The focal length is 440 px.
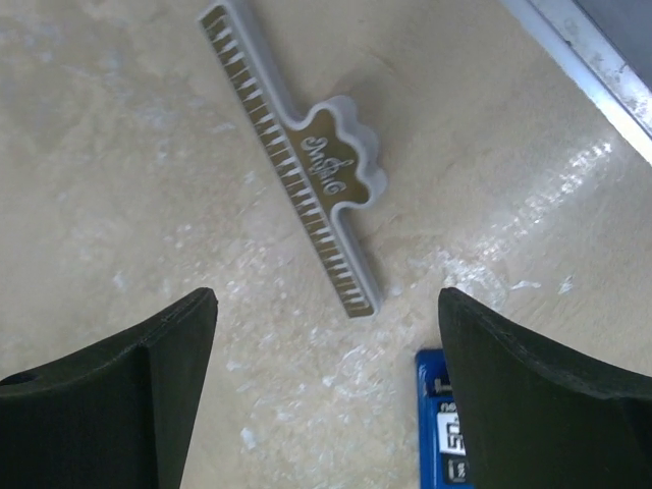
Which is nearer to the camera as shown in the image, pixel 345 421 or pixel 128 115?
pixel 128 115

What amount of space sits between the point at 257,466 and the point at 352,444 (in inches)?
2.53

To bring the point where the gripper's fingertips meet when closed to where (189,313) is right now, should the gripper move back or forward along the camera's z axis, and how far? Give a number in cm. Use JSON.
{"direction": "back", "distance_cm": 2.9}

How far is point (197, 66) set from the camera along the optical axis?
19.3 cm

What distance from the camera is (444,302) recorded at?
14.2 cm

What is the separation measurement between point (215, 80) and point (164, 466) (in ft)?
0.503

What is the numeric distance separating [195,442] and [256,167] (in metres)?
0.178

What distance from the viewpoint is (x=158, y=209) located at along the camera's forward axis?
0.220 metres

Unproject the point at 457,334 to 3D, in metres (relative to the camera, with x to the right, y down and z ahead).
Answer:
(0.038, 0.026, 0.126)

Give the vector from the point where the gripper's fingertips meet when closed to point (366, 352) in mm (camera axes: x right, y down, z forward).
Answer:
(21, 39, 79)

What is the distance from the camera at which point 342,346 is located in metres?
0.229

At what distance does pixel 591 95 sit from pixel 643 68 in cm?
1.9

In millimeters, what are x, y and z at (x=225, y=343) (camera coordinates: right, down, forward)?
(-55, 54, 241)

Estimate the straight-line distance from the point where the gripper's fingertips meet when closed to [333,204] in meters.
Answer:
0.054

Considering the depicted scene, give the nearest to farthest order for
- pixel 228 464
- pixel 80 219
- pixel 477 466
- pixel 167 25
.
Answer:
pixel 477 466 → pixel 167 25 → pixel 80 219 → pixel 228 464

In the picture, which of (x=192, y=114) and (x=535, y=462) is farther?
(x=192, y=114)

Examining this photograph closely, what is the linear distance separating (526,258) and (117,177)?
197 millimetres

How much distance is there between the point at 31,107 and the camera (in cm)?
21.2

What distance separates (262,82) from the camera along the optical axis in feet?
0.598

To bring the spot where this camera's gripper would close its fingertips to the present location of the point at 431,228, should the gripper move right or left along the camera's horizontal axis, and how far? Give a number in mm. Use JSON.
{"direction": "right", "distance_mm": 47}

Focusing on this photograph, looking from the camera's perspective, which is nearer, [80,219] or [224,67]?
[224,67]

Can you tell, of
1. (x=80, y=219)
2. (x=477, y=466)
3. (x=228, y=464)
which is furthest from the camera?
(x=228, y=464)

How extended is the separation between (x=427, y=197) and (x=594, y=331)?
0.103 meters

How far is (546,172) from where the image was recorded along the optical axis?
18.4cm

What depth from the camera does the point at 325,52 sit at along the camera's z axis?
0.182 m

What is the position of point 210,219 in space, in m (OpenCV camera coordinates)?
(-0.056, -0.012, 0.217)

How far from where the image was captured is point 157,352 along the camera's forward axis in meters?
0.099
